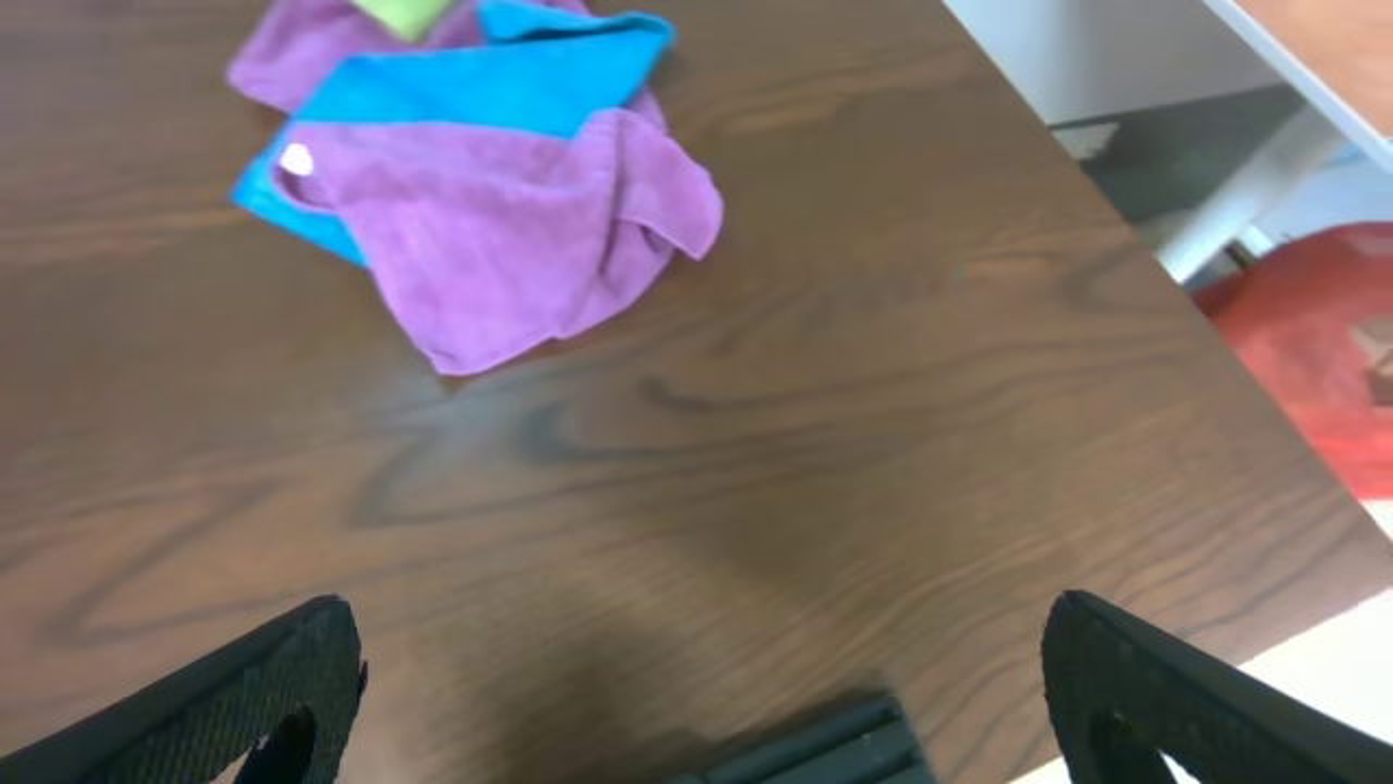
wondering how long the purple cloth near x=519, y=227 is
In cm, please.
21.7 centimetres
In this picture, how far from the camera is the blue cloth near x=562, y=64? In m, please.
0.484 metres
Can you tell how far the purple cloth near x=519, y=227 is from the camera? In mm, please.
427 millimetres
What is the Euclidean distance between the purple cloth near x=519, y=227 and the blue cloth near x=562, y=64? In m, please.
0.139 metres
